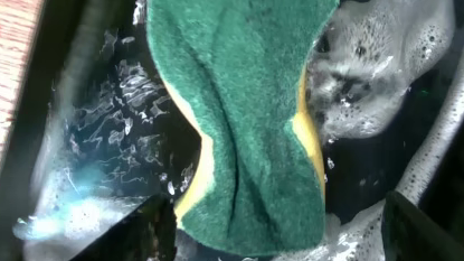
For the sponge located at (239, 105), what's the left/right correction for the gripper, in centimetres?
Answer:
Best guess: 1.4 centimetres to the left.
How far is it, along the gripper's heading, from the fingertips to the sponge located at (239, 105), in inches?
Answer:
I'd say 1.8 inches.
